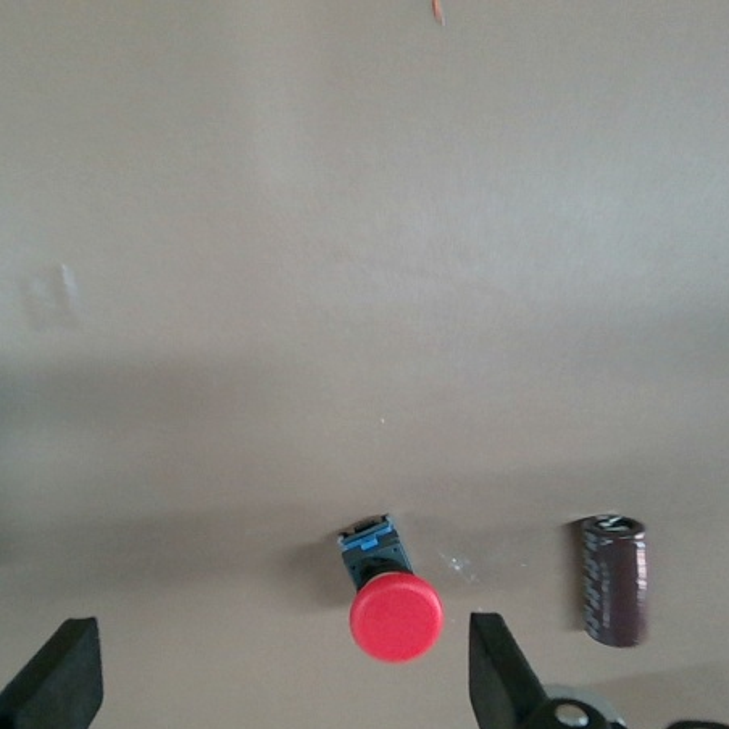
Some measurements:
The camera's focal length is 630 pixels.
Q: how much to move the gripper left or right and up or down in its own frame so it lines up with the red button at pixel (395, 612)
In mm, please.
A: 38 mm to the right and 34 mm down
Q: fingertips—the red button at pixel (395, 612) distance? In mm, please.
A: about 102 mm
